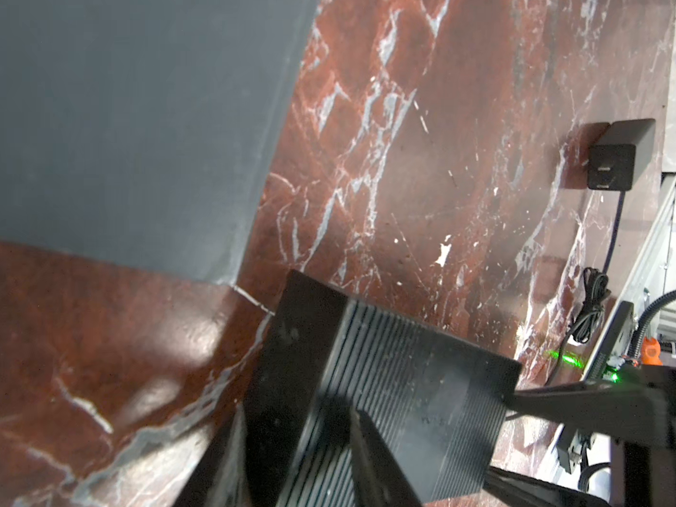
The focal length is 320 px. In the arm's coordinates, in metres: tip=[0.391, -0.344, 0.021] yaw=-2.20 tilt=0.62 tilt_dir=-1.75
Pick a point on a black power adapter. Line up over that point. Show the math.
Black power adapter: at (623, 149)
Where the gripper would land: (294, 433)
Error right in the picture ≈ 0.284 m
Error up in the picture ≈ 0.083 m
Picture right, in the arm's axes = (cos(yaw), sin(yaw)) = (cos(-2.20), sin(-2.20)) = (-0.589, -0.808)
Picture up, in the arm's axes = (-sin(yaw), cos(yaw)) = (0.808, -0.589)
Move = error right × picture right + error up × picture up = 0.284 × (-0.589, -0.808) + 0.083 × (0.808, -0.589) = (-0.100, -0.278) m
Target = tip + move = (0.391, -0.344) + (-0.100, -0.278) = (0.291, -0.622) m
Distance to move = √((-0.100)² + (-0.278)²) = 0.295 m
Already lined up (within 0.02 m)? 0.295 ≥ 0.02, so no
